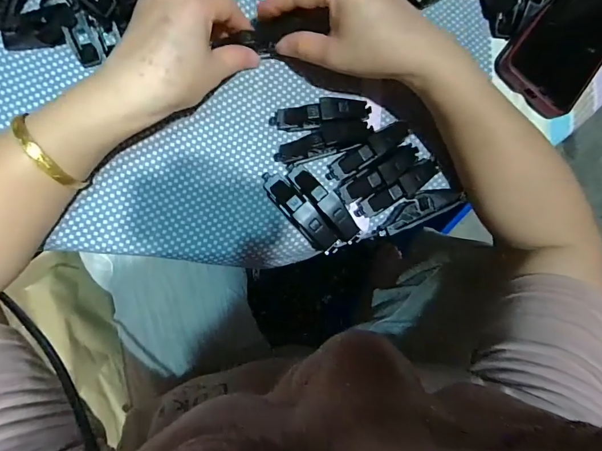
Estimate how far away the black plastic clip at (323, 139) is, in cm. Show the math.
Opposite edges: (273, 157), (371, 128)
True span ≈ 8.2 cm
Span in the image = sqrt((371 - 273)^2 + (157 - 128)^2) = 102 px
Focal length ≈ 380 px
Distance from the camera = focal length * true span / span in the image = 380 * 8.2 / 102 = 30.5 cm
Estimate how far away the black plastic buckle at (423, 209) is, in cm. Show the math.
Opposite edges: (382, 228), (455, 192)
True span ≈ 6.7 cm
Span in the image = sqrt((455 - 382)^2 + (228 - 192)^2) = 81 px
Distance from the camera = focal length * true span / span in the image = 380 * 6.7 / 81 = 31.4 cm
